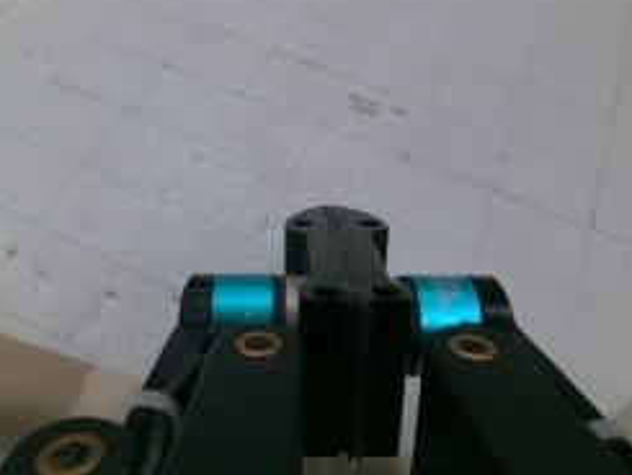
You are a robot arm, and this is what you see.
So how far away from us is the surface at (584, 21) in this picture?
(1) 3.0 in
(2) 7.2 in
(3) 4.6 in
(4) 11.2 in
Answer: 2
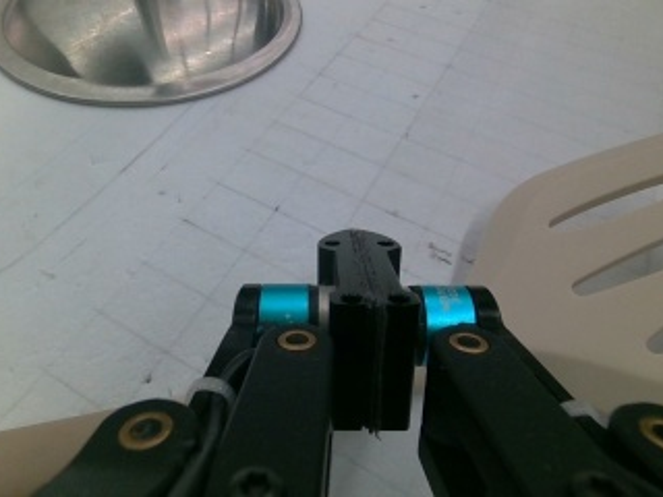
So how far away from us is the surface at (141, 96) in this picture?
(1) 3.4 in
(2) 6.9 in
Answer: 2
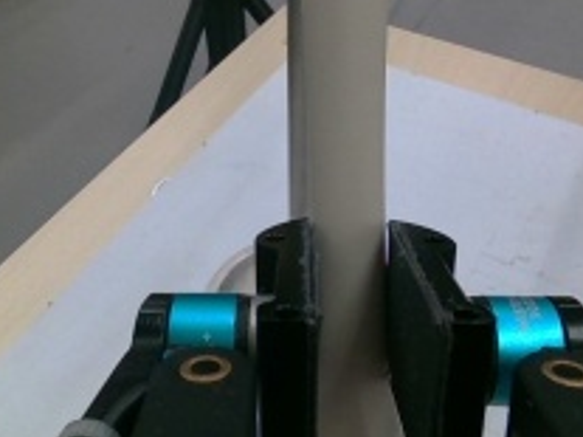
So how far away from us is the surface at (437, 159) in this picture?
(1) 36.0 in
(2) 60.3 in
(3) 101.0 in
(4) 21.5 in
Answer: 4
